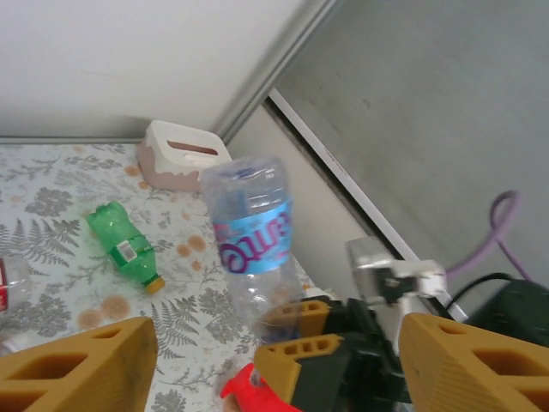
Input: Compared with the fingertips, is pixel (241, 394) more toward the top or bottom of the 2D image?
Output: bottom
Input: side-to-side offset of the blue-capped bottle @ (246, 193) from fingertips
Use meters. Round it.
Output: left: 0.02 m
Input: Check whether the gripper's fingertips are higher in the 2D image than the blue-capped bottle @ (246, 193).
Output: no
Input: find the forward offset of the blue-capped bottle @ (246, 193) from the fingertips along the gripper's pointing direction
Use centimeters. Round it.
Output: approximately 12 cm
